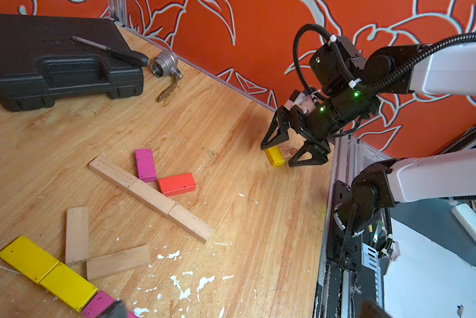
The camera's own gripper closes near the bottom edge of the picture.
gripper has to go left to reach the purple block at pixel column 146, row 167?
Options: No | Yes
Yes
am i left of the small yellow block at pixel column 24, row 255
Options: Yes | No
No
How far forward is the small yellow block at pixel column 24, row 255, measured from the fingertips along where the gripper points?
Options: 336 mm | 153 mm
153 mm
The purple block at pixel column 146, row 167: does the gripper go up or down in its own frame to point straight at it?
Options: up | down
down
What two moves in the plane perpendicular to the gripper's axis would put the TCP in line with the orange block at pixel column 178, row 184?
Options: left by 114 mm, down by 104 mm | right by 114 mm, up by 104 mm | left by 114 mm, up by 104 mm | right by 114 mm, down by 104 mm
left by 114 mm, down by 104 mm
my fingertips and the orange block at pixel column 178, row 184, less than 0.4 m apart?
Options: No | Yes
Yes
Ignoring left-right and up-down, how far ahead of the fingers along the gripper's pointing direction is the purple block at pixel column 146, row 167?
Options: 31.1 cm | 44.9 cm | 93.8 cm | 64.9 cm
31.1 cm
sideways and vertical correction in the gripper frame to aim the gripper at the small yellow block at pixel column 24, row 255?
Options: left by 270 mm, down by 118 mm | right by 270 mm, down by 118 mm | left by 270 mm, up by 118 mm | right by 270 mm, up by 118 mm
left by 270 mm, down by 118 mm
